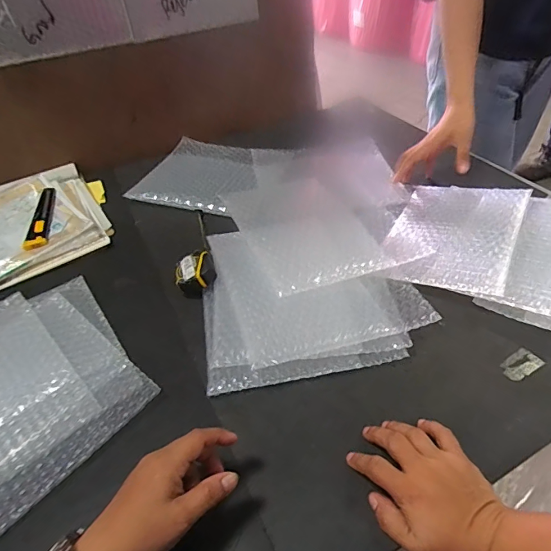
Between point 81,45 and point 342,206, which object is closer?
point 342,206

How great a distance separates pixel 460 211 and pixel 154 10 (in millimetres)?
643

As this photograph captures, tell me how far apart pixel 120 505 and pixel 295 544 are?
0.15 meters

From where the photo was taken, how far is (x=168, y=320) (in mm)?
572

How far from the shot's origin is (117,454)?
431 millimetres

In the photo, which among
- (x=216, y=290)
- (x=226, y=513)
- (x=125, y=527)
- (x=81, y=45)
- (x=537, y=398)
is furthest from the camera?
(x=81, y=45)

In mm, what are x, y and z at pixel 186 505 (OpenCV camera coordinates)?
(-70, 180, 329)

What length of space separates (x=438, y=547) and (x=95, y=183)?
0.80m

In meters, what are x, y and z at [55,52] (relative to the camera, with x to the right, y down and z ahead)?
(-0.393, -0.399, 0.749)

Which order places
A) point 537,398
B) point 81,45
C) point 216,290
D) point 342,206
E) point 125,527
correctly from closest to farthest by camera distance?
1. point 125,527
2. point 537,398
3. point 216,290
4. point 342,206
5. point 81,45

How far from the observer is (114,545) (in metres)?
0.30

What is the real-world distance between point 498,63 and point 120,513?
932 mm

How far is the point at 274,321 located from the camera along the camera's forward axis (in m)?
0.49

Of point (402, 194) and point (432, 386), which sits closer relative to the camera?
point (432, 386)

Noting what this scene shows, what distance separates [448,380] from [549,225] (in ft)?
0.99

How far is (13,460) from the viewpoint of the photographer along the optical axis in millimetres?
424

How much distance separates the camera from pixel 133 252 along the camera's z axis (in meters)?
0.66

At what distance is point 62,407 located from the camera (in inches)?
18.08

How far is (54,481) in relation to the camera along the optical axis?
410 millimetres

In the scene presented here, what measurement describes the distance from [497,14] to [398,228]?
453mm

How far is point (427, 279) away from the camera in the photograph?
547 mm

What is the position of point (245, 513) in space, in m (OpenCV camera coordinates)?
(-0.028, 0.218, 0.385)

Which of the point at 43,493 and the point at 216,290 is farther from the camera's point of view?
the point at 216,290
